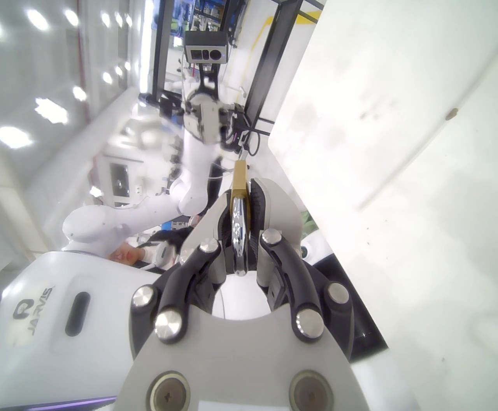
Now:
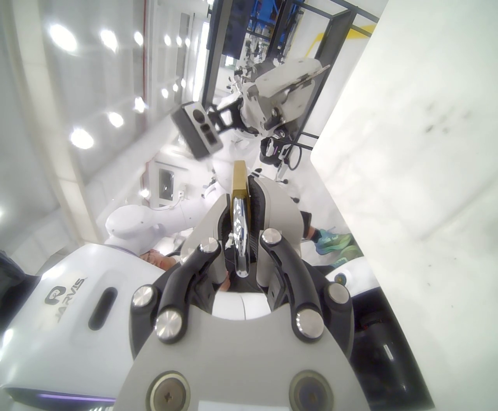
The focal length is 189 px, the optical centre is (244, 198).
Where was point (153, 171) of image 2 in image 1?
[103, 167]
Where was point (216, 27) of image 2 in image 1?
[163, 5]
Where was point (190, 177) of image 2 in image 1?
[146, 170]
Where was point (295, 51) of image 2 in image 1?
[246, 34]
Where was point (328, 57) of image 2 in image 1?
[278, 42]
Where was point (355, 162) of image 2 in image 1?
[306, 146]
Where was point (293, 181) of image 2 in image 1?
[254, 167]
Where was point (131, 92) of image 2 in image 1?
[66, 78]
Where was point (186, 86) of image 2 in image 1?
[131, 69]
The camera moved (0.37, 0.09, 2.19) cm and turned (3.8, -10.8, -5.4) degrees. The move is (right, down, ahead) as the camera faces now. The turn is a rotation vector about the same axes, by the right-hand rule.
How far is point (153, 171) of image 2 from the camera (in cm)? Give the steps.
Same point in image 1: (103, 167)
Lens distortion: small
Without the rotation = (103, 167) rotated by (-3.8, 10.8, 5.4) degrees = (156, 172)
Shift in x = 156 − 153 = 3 px, too small to triangulate
Depth by eye ≈ 518.1 cm
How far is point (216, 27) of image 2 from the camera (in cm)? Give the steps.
Same point in image 1: (163, 5)
Lens distortion: too large to triangulate
Depth by eye ≈ 103.3 cm
